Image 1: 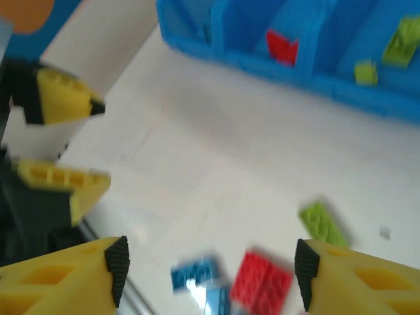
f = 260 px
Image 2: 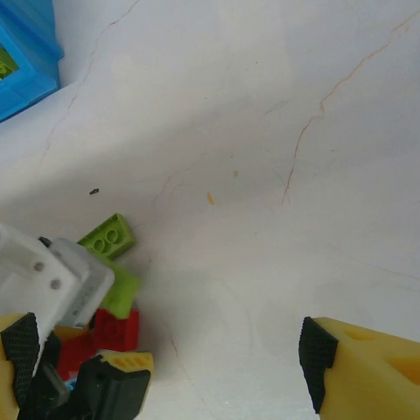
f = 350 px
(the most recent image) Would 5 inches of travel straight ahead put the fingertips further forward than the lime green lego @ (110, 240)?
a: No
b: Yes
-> a: No
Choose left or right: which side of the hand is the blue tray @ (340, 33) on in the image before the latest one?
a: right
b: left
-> a: right
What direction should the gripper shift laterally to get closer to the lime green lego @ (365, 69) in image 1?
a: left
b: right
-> b: right
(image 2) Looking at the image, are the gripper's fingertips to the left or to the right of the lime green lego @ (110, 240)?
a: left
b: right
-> b: right
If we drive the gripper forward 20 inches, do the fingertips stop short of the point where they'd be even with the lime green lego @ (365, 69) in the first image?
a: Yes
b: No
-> b: No
